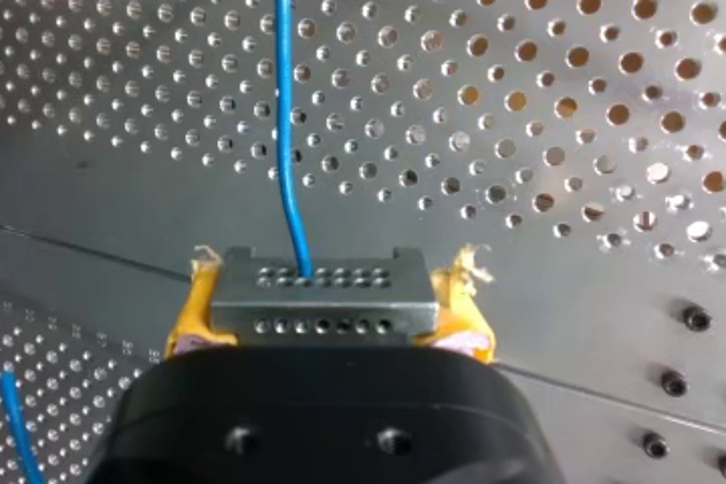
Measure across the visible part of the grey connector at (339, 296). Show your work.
Physical size: about 4.3 cm
Edges: (214, 295), (434, 297)
Apparent size = sqrt((434 - 214)^2 + (297 - 295)^2) = 220 px
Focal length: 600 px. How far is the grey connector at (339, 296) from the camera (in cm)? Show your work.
Depth = focal length * physical size / apparent size = 600 * 4.3 / 220 = 11.7 cm
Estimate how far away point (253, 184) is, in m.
0.315
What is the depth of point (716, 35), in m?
0.224
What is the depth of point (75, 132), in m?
0.353
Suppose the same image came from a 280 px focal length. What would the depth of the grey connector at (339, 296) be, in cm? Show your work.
Depth = focal length * physical size / apparent size = 280 * 4.3 / 220 = 5.5 cm
